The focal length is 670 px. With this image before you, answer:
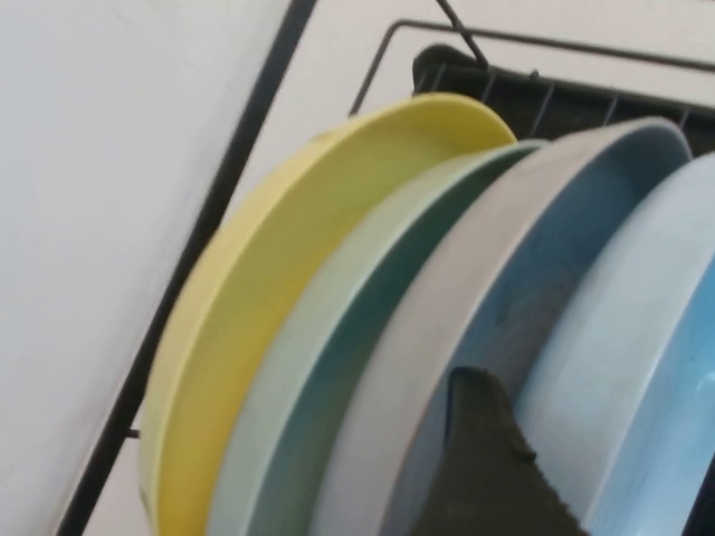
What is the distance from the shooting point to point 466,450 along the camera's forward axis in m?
0.084

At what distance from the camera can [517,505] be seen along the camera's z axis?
0.070 metres

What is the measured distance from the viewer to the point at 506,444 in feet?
0.280

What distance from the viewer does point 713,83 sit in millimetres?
310

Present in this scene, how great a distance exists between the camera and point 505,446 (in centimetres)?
8.5
